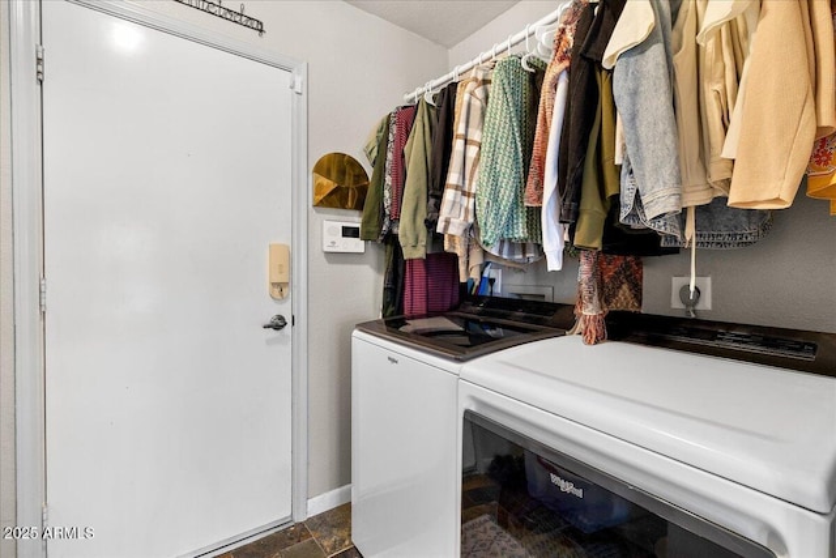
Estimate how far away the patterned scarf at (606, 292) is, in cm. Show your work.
Edge pixels: (592, 250), (592, 344)
Actual size ~ 32.6 cm
Size in pixels = 344 - 250 = 94 px
Focal length ~ 360 px
Distance = focal length * actual size / size in pixels = 360 * 32.6 / 94 = 124.9 cm
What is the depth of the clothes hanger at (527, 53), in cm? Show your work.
Edge pixels: (529, 24), (527, 71)
Actual size ~ 16.4 cm
Size in pixels = sqrt((529 - 527)**2 + (71 - 24)**2) = 47 px
Distance = focal length * actual size / size in pixels = 360 * 16.4 / 47 = 125.6 cm
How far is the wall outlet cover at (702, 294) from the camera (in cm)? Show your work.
Edge pixels: (670, 293), (711, 293)
Actual size ~ 13.5 cm
Size in pixels = 711 - 670 = 41 px
Distance = focal length * actual size / size in pixels = 360 * 13.5 / 41 = 118.5 cm
